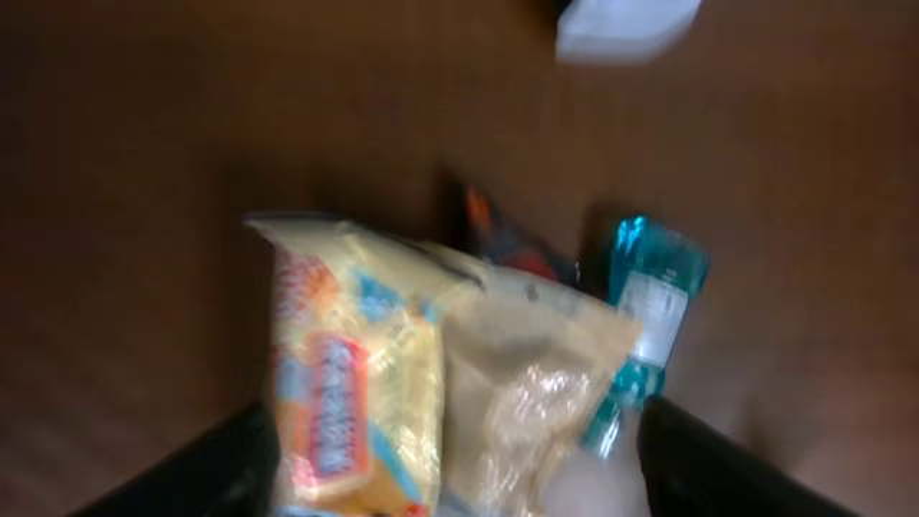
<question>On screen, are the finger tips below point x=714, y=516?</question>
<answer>no</answer>
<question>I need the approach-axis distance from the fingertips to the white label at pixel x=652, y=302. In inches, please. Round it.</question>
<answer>9 inches</answer>
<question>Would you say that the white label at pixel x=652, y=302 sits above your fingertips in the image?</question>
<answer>yes</answer>
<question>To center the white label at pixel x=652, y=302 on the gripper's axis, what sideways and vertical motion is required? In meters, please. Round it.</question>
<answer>0.14 meters right, 0.11 meters down</answer>
